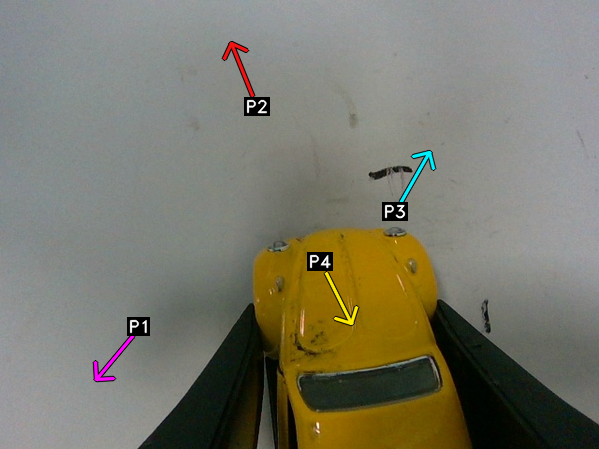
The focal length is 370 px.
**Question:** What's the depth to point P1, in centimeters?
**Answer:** 10.0 cm

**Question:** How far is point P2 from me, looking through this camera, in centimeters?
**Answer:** 12.7 cm

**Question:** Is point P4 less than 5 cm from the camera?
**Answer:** nope

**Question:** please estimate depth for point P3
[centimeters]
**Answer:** 12.1 cm

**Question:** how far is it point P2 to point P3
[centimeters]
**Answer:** 7.6 cm

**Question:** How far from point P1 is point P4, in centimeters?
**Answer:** 7.3 cm

